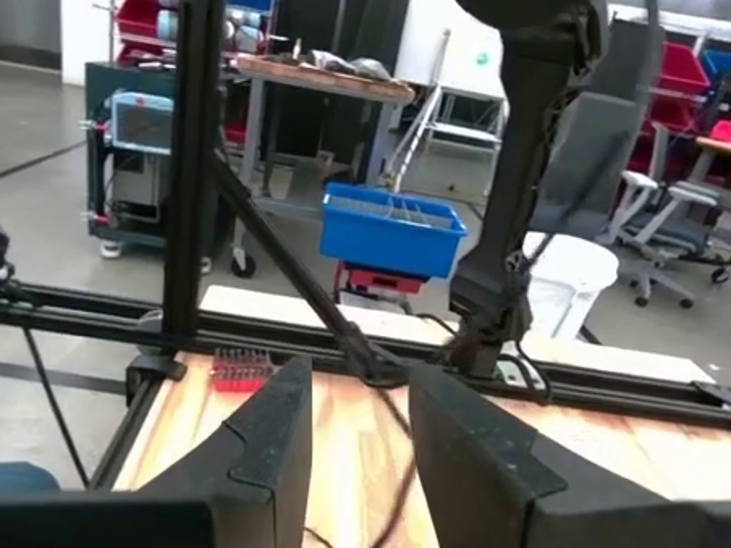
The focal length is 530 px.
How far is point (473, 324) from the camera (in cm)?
60.7
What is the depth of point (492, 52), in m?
4.279
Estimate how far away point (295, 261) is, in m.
0.562
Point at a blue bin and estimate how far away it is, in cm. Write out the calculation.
Pixel: (388, 231)
Endpoints: (323, 218), (457, 243)
Size in the image = √((457 − 323)² + (243 − 218)²) = 136 px
Real size ≈ 51.2 cm
Depth = focal length × real size ÷ size in the image = 530 × 51.2 ÷ 136 = 199.5 cm
